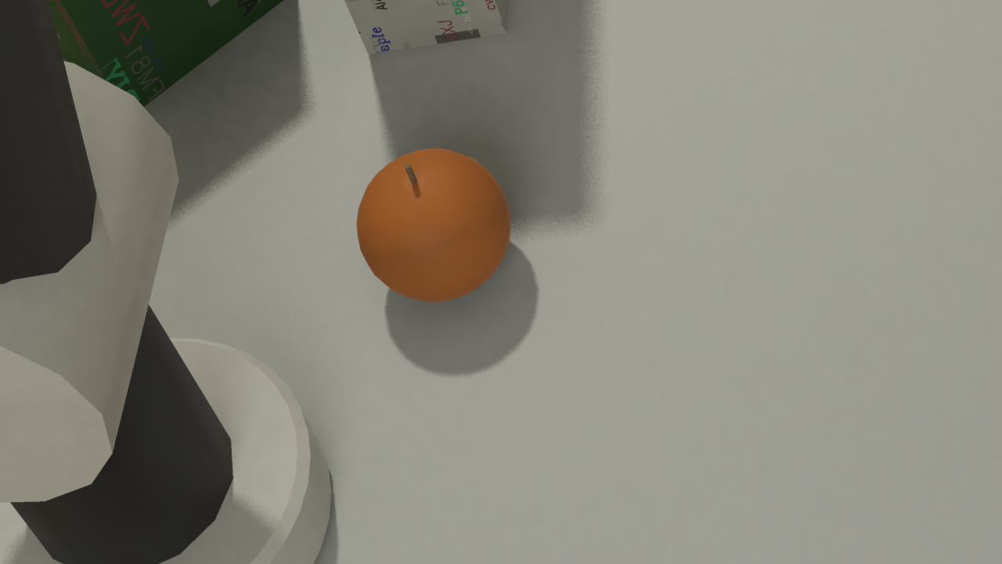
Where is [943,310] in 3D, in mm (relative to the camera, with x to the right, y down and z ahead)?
(172, 11, 1017)

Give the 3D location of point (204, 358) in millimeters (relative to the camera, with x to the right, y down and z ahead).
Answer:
(-119, 31, 1051)

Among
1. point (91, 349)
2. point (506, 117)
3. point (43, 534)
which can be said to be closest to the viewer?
point (91, 349)

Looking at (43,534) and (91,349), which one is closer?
(91,349)

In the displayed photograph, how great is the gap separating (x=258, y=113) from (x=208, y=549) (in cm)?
25.2

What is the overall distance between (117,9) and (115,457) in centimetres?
27.9

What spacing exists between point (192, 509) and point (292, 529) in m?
0.04

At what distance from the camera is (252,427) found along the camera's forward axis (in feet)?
3.36

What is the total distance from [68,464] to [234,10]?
1.157ft

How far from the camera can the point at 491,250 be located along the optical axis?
1052 mm

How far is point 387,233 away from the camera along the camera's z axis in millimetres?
1045

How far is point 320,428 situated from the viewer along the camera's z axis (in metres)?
1.06

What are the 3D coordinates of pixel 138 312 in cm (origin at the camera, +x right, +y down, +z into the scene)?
(-12.6, 1.0, 90.8)

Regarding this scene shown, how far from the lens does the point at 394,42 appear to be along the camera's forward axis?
117.0 centimetres

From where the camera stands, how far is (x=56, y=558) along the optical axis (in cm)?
100.7

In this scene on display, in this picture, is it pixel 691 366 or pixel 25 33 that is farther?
pixel 691 366

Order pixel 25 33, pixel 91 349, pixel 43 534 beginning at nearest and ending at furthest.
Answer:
1. pixel 25 33
2. pixel 91 349
3. pixel 43 534

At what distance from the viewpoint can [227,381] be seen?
104.1cm

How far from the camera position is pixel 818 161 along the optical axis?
107.6 cm

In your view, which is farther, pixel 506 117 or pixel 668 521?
pixel 506 117

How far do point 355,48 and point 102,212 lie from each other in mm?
312

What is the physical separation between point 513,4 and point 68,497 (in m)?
0.34

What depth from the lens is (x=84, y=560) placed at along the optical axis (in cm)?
99.1
